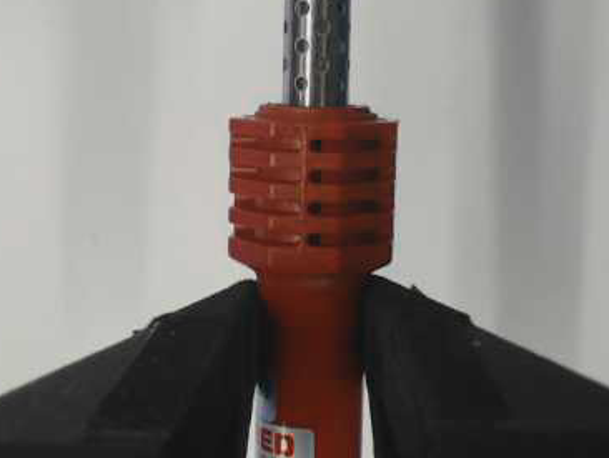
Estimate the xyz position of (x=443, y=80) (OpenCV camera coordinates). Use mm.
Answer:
(31, -33, 240)

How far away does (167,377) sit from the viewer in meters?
0.103

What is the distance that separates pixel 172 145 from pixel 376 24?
5.1cm

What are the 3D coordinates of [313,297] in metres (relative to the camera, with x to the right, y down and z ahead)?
(0.001, 0.010, 0.153)

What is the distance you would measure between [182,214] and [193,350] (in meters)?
0.132

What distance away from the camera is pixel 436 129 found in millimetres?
243

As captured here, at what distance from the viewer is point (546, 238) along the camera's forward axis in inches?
10.07

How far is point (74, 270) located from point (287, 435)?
10.4 centimetres

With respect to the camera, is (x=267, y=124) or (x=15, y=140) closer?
(x=267, y=124)

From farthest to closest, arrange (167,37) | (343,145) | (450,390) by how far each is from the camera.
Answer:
(167,37) > (343,145) > (450,390)

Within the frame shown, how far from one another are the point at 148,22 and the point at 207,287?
61 mm

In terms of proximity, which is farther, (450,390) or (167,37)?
(167,37)

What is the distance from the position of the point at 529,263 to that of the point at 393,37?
0.064 meters

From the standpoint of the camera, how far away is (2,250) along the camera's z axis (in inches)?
9.43

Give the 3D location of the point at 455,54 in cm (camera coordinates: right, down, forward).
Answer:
(3.3, -3.8, 23.8)

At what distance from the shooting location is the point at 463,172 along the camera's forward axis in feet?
0.812

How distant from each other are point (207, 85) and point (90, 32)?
27 millimetres

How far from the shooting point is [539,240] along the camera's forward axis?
256 millimetres

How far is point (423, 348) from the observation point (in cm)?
11.2

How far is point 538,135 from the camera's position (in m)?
0.247

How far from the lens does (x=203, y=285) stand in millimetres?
248

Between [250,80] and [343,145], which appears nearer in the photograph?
[343,145]

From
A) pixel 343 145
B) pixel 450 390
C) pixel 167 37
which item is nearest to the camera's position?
pixel 450 390
